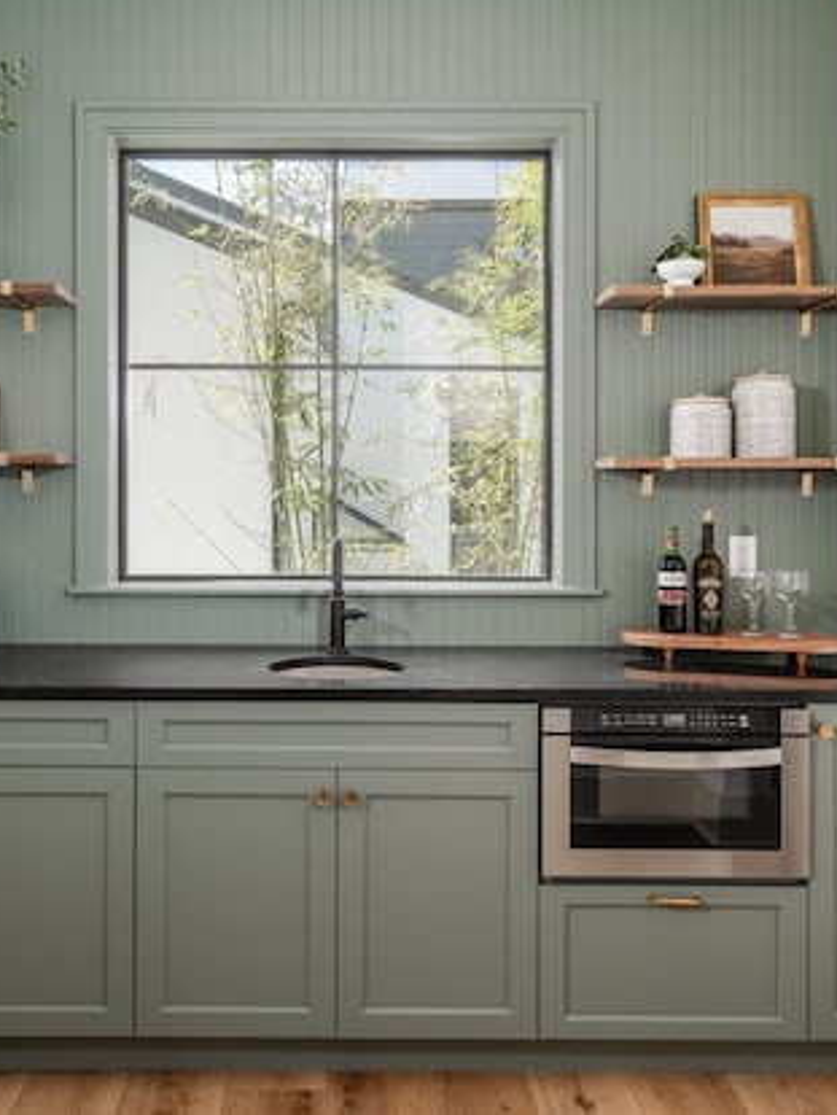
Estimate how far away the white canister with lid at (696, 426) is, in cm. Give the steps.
Edge pixels: (700, 394), (700, 459)
True span ≈ 17.9 cm
Apparent span = 459 − 394 = 65 px
Focal length ≈ 1140 px
Distance = focal length × true span / apparent span = 1140 × 17.9 / 65 = 313.9 cm
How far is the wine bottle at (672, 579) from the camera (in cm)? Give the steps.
Edge pixels: (672, 527), (672, 633)
True span ≈ 28.8 cm
Apparent span = 633 − 527 = 106 px
Distance = focal length × true span / apparent span = 1140 × 28.8 / 106 = 309.7 cm
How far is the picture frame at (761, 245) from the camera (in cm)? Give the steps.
Edge pixels: (696, 237), (812, 237)
True span ≈ 33.0 cm
Apparent span = 812 − 696 = 116 px
Distance = focal length × true span / apparent span = 1140 × 33.0 / 116 = 324.3 cm
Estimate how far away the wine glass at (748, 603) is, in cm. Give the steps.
Edge pixels: (747, 573), (757, 635)
True span ≈ 17.1 cm
Apparent span = √((757 − 747)² + (635 − 573)²) = 63 px
Distance = focal length × true span / apparent span = 1140 × 17.1 / 63 = 309.4 cm
